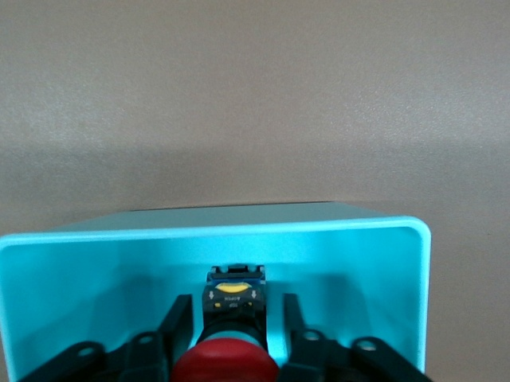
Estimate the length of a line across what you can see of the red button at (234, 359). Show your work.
Physical span: about 3.0 cm
Edges: (179, 359), (272, 359)
Span in pixels = 272 - 179 = 93 px
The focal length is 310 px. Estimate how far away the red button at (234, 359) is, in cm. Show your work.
Depth = focal length * physical span / span in pixels = 310 * 3.0 / 93 = 10.0 cm
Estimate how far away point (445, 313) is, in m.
0.181
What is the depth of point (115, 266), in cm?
16.7
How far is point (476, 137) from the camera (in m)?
0.167
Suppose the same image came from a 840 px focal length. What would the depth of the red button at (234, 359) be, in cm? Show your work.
Depth = focal length * physical span / span in pixels = 840 * 3.0 / 93 = 27.1 cm
